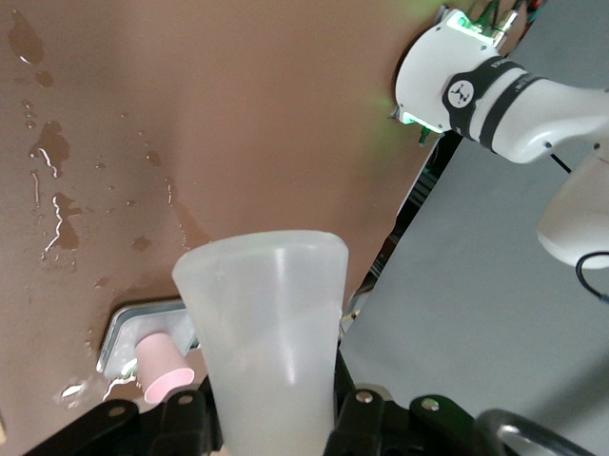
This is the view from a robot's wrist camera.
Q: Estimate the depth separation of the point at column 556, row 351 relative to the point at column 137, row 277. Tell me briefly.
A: About 2.3 feet further away.
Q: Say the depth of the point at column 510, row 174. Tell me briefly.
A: I'd say 4.2 feet.
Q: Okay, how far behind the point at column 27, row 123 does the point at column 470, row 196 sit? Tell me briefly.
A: The point at column 470, row 196 is 3.5 feet farther back.
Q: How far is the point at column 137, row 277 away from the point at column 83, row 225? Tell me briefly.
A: Estimated: 0.4 feet.
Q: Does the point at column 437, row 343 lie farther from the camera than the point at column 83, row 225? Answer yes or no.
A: Yes.
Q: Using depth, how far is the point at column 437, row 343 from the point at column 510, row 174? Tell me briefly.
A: roughly 2.5 feet
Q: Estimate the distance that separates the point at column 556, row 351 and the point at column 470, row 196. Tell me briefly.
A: Around 2.0 feet.
